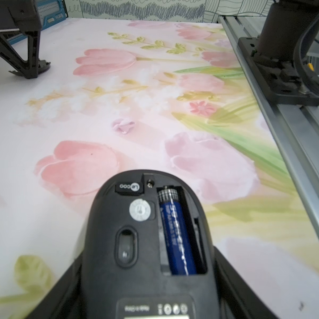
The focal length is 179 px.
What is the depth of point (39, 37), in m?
0.206
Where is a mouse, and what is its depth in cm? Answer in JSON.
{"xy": [119, 221], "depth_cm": 7.5}
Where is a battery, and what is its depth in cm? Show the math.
Pixel: (176, 235)
Opposite edges: (164, 234), (186, 229)
Span in pixels = sqrt((186 - 164)**2 + (234 - 229)**2) = 23 px
Physical span ~ 1.0 cm
Depth = focal length * physical span / span in pixels = 179 * 1.0 / 23 = 7.8 cm
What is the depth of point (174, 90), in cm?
22.3
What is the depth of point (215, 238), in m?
0.107
